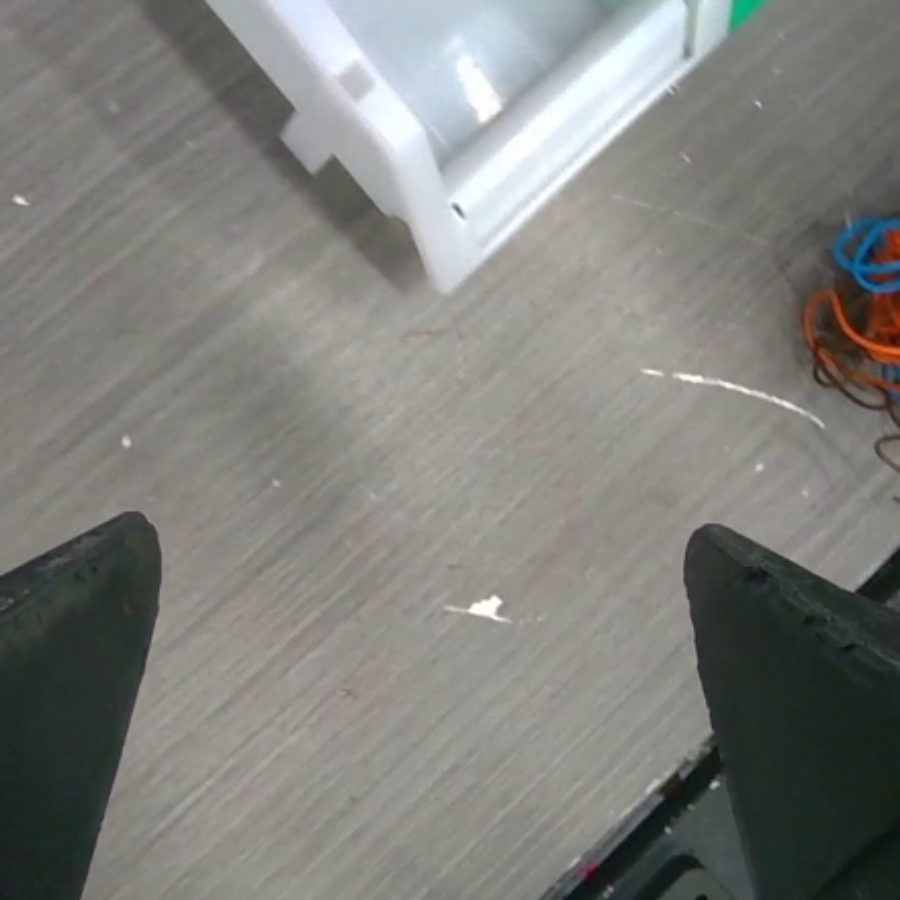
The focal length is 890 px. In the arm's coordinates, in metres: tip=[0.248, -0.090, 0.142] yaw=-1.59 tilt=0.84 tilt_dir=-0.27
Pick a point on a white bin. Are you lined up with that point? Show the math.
White bin: at (467, 52)
Where the gripper would land if lowered vertically: (313, 456)
Offset right in the picture ≈ 0.048 m
Offset up in the picture ≈ 0.125 m
Picture right, in the arm's axes = (cos(yaw), sin(yaw)) = (cos(-1.59), sin(-1.59)) = (-0.019, -1.000)
Picture up, in the arm's axes = (-sin(yaw), cos(yaw)) = (1.000, -0.019)
Move = offset right × picture right + offset up × picture up = 0.048 × (-0.019, -1.000) + 0.125 × (1.000, -0.019) = (0.124, -0.050) m
New position = tip + move = (0.248, -0.090) + (0.124, -0.050) = (0.372, -0.140) m
Distance to move = √(0.124² + (-0.050)²) = 0.134 m
Lined up (within 0.02 m)? 0.134 ≥ 0.02, so no
